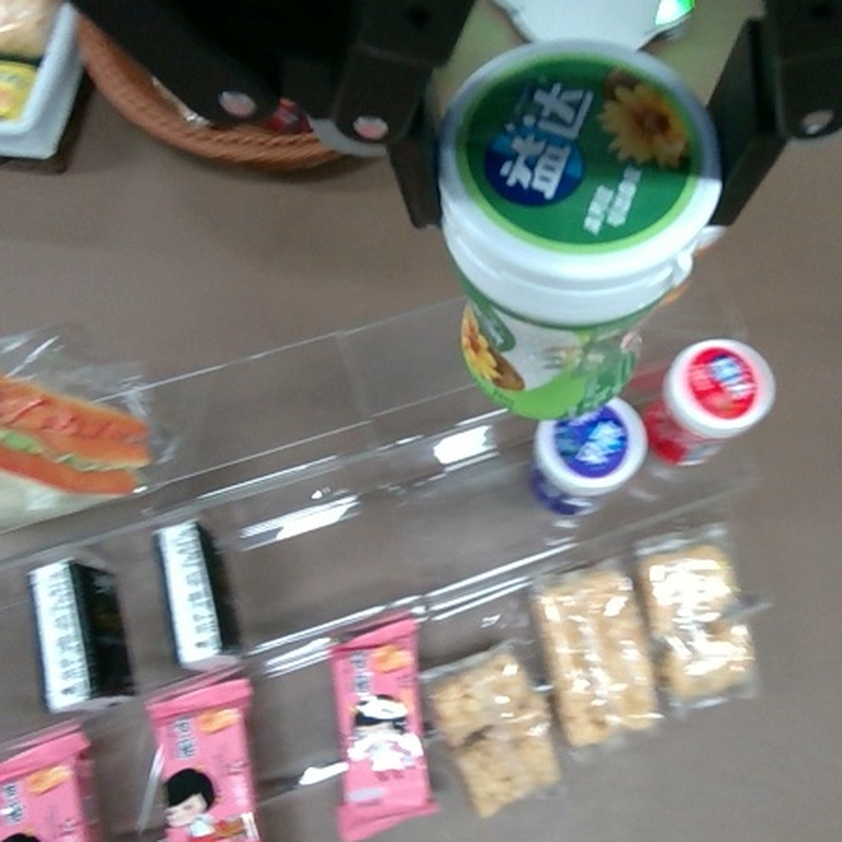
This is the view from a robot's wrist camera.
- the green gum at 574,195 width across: 0.05 m
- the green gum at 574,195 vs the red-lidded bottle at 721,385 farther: the red-lidded bottle
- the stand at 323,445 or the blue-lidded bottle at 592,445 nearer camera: the blue-lidded bottle
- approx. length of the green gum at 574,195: 0.09 m
